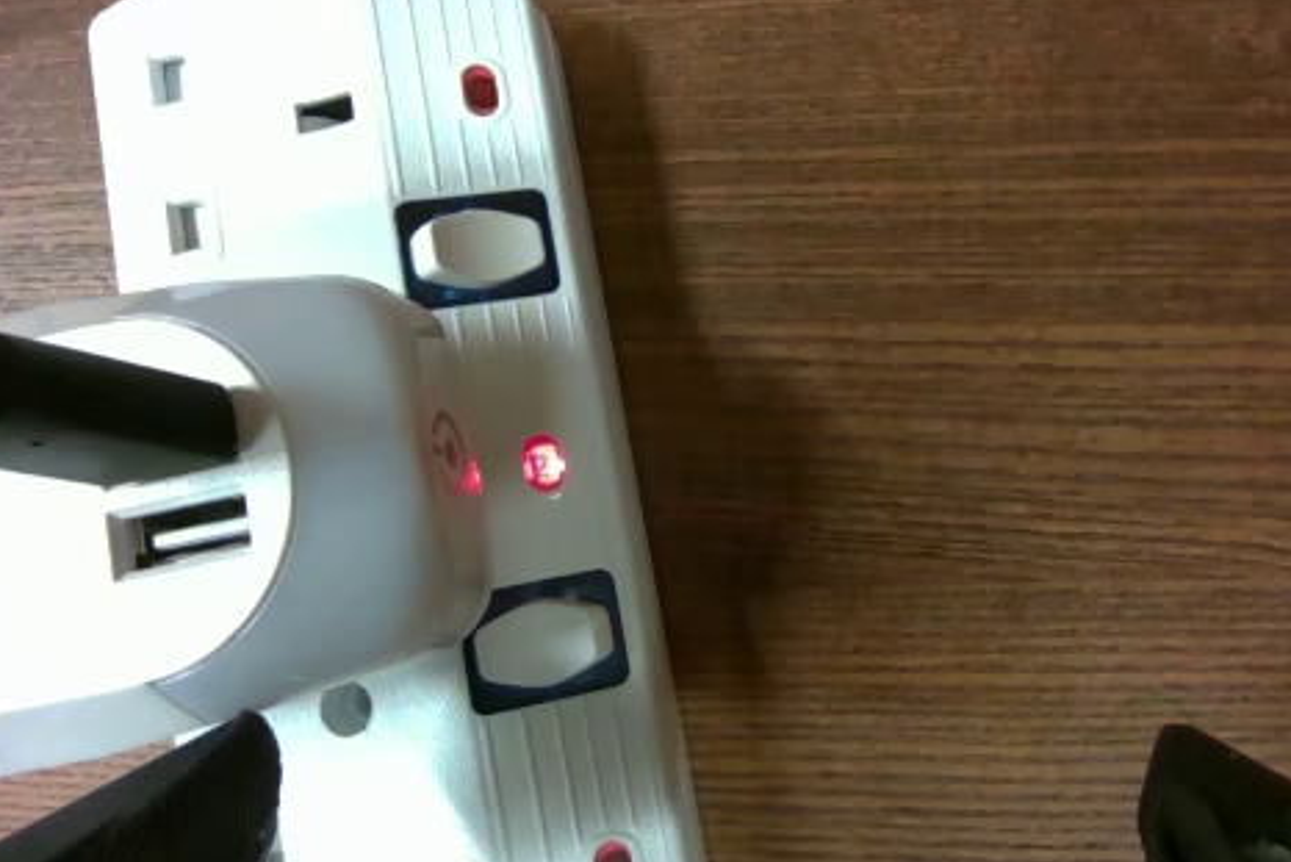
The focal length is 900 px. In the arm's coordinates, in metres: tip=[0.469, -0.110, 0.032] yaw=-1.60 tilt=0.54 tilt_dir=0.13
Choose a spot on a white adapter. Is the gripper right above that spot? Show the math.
White adapter: pixel (139, 541)
Going straight down, the gripper lands at: (735, 698)
Error right in the picture ≈ -0.056 m
Error up in the picture ≈ 0.022 m
Picture right, in the arm's axes = (cos(yaw), sin(yaw)) = (cos(-1.60), sin(-1.60)) = (-0.029, -1.000)
Picture up, in the arm's axes = (-sin(yaw), cos(yaw)) = (1.000, -0.029)
Move = error right × picture right + error up × picture up = -0.056 × (-0.029, -1.000) + 0.022 × (1.000, -0.029) = (0.024, 0.055) m
Goal = tip + move = (0.469, -0.110) + (0.024, 0.055) = (0.493, -0.055) m
Length of the move = √(0.024² + 0.055²) = 0.060 m
Lined up (within 0.02 m)? 0.060 ≥ 0.02, so no
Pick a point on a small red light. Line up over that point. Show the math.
Small red light: pixel (544, 461)
Going straight down, the gripper lands at: (735, 698)
Error right in the picture ≈ -0.025 m
Error up in the picture ≈ 0.033 m
Picture right, in the arm's axes = (cos(yaw), sin(yaw)) = (cos(-1.60), sin(-1.60)) = (-0.029, -1.000)
Picture up, in the arm's axes = (-sin(yaw), cos(yaw)) = (1.000, -0.029)
Move = error right × picture right + error up × picture up = -0.025 × (-0.029, -1.000) + 0.033 × (1.000, -0.029) = (0.034, 0.024) m
Goal = tip + move = (0.469, -0.110) + (0.034, 0.024) = (0.503, -0.086) m
Length of the move = √(0.034² + 0.024²) = 0.042 m
Lined up already (within 0.02 m)? 0.042 ≥ 0.02, so no
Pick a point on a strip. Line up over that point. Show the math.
Strip: pixel (572, 771)
Going straight down, the gripper lands at: (735, 698)
Error right in the picture ≈ -0.020 m
Error up in the picture ≈ -0.007 m
Picture right, in the arm's axes = (cos(yaw), sin(yaw)) = (cos(-1.60), sin(-1.60)) = (-0.029, -1.000)
Picture up, in the arm's axes = (-sin(yaw), cos(yaw)) = (1.000, -0.029)
Move = error right × picture right + error up × picture up = -0.020 × (-0.029, -1.000) + (-0.007) × (1.000, -0.029) = (-0.006, 0.020) m
Goal = tip + move = (0.469, -0.110) + (-0.006, 0.020) = (0.463, -0.090) m
Length of the move = √((-0.006)² + 0.020²) = 0.021 m
Lined up already (within 0.02 m)? 0.021 ≥ 0.02, so no
